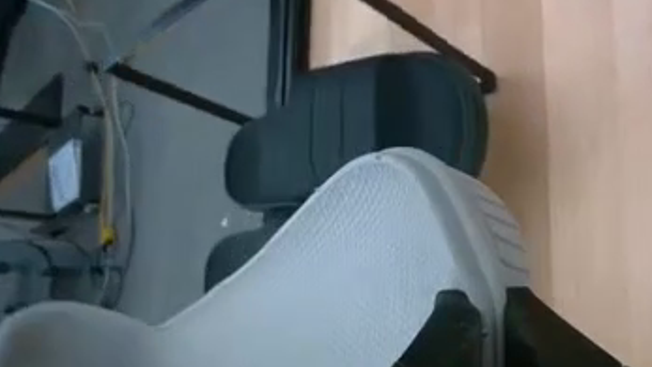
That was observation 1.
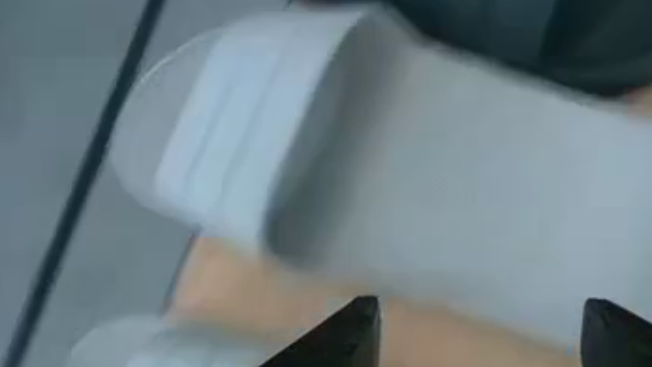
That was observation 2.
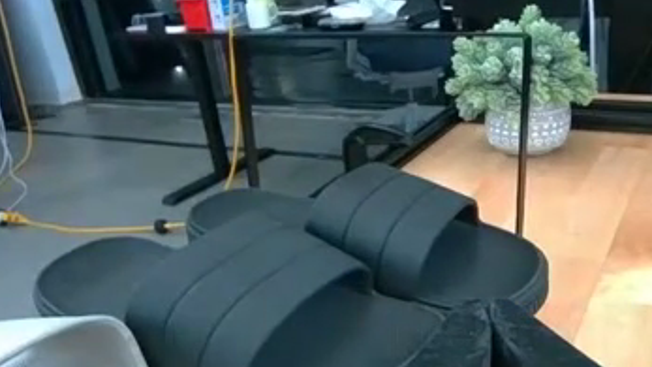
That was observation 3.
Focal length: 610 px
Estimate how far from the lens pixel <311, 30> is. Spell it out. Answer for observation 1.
Fifty-nine centimetres
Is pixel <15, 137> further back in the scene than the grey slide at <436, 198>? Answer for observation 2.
Yes
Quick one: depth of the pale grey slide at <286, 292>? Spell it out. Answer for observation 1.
Seventeen centimetres
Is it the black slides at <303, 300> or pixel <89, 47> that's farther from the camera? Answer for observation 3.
Pixel <89, 47>
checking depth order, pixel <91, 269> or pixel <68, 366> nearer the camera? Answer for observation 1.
Pixel <68, 366>
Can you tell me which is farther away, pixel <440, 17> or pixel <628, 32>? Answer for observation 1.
Pixel <440, 17>
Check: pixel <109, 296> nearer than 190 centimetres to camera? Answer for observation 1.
No
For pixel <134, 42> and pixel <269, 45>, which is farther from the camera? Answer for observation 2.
Pixel <134, 42>
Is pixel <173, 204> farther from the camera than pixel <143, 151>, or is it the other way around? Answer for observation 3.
Pixel <143, 151>
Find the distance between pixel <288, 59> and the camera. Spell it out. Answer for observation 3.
Four hundred thirty centimetres
